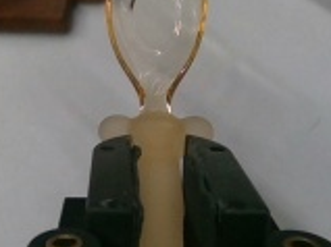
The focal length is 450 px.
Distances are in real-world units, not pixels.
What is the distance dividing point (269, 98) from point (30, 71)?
88 mm

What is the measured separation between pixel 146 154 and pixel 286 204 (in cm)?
7.2

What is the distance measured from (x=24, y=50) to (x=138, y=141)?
0.10 metres

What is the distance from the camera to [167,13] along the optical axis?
0.358 ft

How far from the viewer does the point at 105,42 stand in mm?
175

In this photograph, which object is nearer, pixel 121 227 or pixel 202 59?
pixel 121 227

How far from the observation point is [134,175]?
81 mm

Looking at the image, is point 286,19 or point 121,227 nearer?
point 121,227

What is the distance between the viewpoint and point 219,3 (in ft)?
0.61

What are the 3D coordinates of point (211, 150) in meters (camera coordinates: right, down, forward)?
(0.009, 0.005, 0.092)

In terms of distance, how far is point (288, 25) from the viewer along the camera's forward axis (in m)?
0.18

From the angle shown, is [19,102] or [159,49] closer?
[159,49]

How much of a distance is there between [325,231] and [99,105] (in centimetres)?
8.5

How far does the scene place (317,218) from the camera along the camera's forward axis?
144mm

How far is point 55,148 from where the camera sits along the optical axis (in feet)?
0.50

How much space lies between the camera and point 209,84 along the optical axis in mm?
167

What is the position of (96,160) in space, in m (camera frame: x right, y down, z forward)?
(-0.013, 0.007, 0.085)
